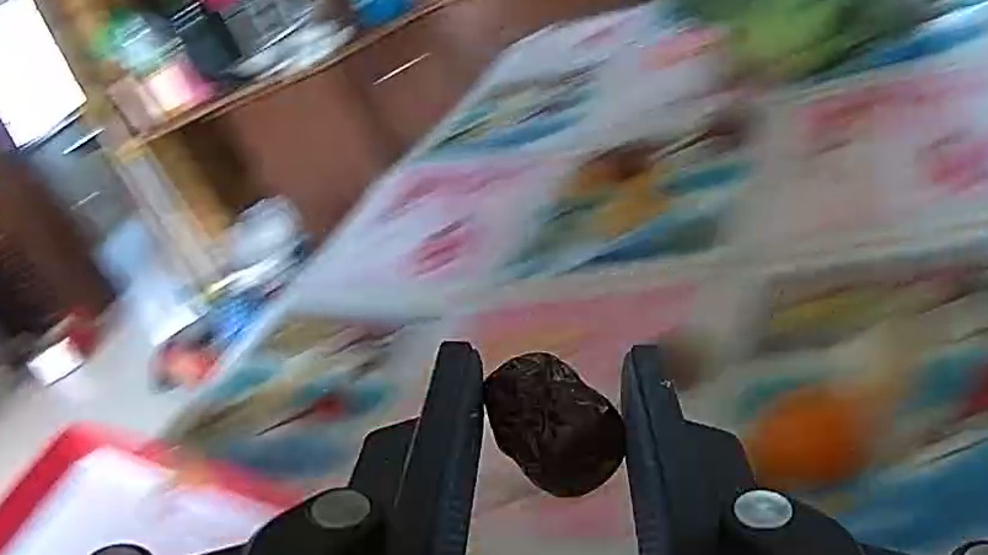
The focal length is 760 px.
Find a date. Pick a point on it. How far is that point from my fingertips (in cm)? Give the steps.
Where the fingertips would meet: at (556, 377), depth ≈ 12.9 cm
Date: at (554, 441), depth ≈ 11.2 cm
Ahead = object depth - fingertip depth = 11.2 - 12.9 = -1.7 cm
Right of the fingertips ≈ 0.0 cm
Down from the fingertips ≈ 0.6 cm
Straight-line distance = sqrt(ahead^2 + right^2 + down^2) = sqrt((-1.7)^2 + 0.0^2 + 0.6^2) = 1.8 cm
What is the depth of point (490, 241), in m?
0.432
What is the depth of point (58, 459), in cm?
34.2
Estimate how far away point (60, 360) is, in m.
2.723
